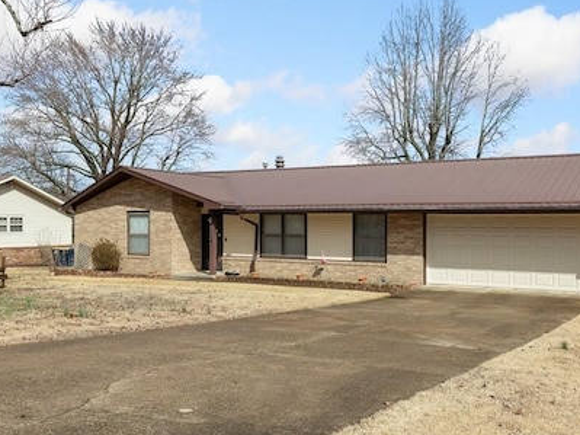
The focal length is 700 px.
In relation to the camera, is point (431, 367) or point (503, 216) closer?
point (431, 367)

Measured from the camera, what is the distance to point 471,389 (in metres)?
7.81

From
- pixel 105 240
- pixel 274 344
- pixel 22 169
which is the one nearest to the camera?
pixel 274 344

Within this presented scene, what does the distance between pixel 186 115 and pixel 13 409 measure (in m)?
38.6

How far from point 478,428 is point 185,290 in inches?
578

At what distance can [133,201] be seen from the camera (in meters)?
26.6

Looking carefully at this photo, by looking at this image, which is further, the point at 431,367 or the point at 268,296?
the point at 268,296

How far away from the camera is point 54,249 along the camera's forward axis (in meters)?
33.5

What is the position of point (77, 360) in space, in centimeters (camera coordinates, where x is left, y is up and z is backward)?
(278, -186, -923)

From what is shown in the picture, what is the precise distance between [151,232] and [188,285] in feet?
16.5

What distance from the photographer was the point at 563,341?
11250 millimetres

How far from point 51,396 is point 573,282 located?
1622 centimetres

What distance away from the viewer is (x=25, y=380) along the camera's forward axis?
7947mm

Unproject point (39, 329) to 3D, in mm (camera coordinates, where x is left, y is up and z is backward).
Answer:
(4255, -1903, -11992)

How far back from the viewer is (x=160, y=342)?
35.6 feet

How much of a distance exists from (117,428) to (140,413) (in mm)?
507

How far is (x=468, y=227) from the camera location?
21383 millimetres

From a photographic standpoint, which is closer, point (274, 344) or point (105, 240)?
point (274, 344)

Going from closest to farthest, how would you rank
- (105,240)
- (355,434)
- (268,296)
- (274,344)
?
1. (355,434)
2. (274,344)
3. (268,296)
4. (105,240)

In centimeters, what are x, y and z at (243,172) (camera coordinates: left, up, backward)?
(195, 189, -2942)

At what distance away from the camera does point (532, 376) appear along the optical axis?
8519mm

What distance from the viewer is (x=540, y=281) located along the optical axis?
66.4 feet

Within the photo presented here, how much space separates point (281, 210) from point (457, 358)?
1459cm
